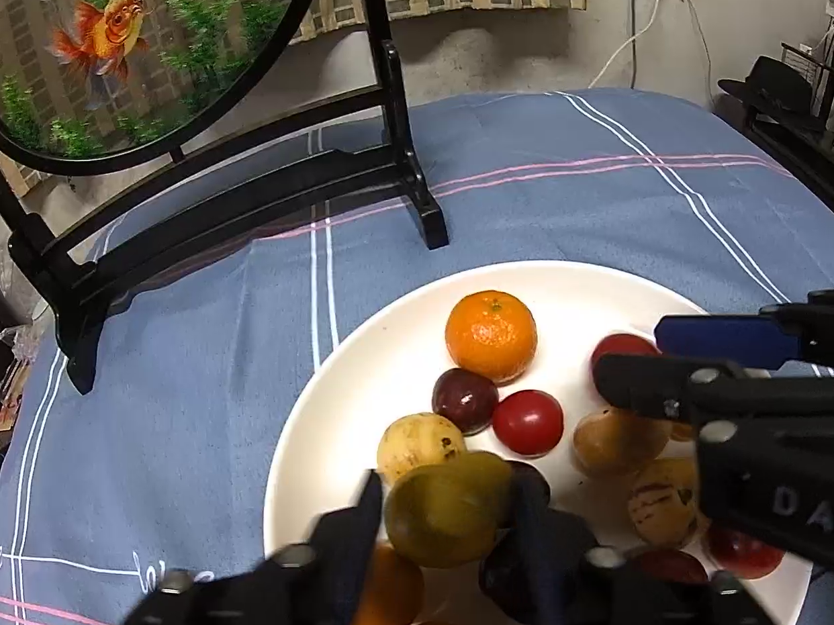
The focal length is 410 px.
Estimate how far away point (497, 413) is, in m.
0.180
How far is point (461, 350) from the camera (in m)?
0.193
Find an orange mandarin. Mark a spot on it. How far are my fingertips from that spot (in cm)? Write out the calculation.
Where the fingertips would meet: pixel (447, 480), depth ≈ 13.1 cm
Orange mandarin: pixel (490, 333), depth ≈ 18.9 cm
Ahead = object depth − fingertip depth = 18.9 − 13.1 = 5.8 cm
Right of the fingertips ≈ 2.0 cm
Down from the fingertips ≈ -5.3 cm
Total distance = √(ahead² + right² + down²) = √(5.8² + 2.0² + (-5.3)²) = 8.1 cm
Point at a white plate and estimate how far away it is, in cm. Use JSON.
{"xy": [328, 431], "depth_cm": 18.9}
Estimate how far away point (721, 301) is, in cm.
22.5
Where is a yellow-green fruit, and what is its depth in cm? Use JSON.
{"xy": [448, 519], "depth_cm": 13.0}
